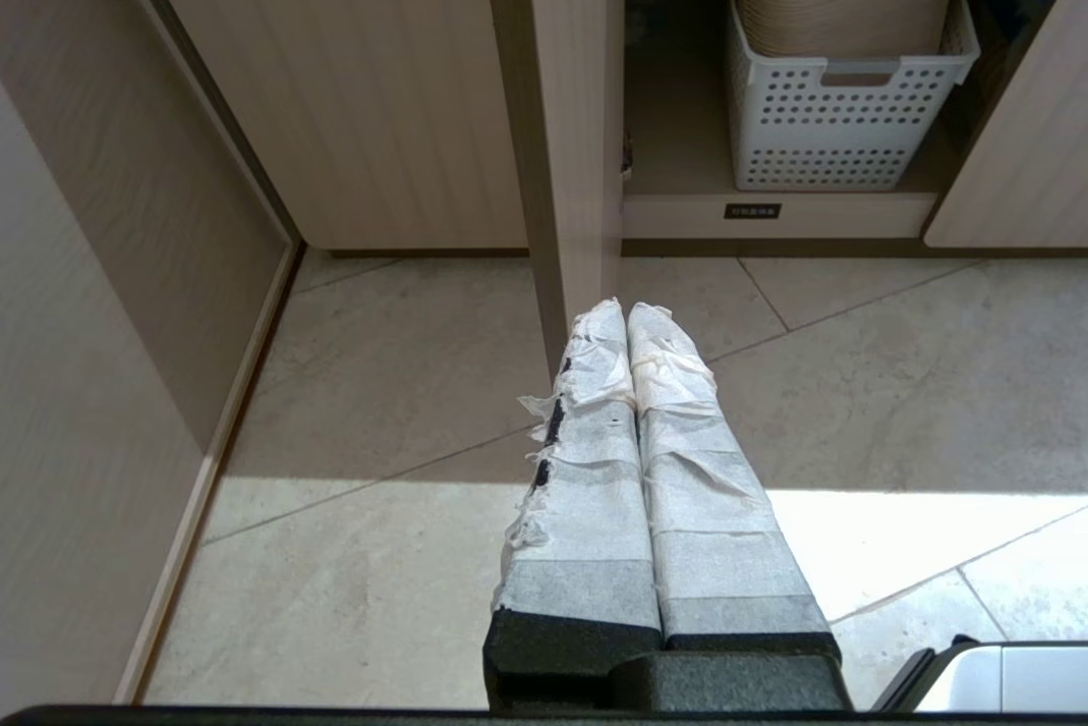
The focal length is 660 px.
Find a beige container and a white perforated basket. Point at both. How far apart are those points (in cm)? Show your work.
Beige container: pixel (801, 24), depth: about 71.5 cm
White perforated basket: pixel (824, 136), depth: about 81.4 cm
Offset across the image: about 10.9 cm
Depth offset = 81.4 - 71.5 = 9.9 cm
Total distance = sqrt(offset across the image^2 + depth offset^2) = sqrt(10.9^2 + 9.9^2) = 14.7 cm
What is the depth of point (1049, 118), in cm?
69.1
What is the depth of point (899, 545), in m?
0.70
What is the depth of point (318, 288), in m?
0.94
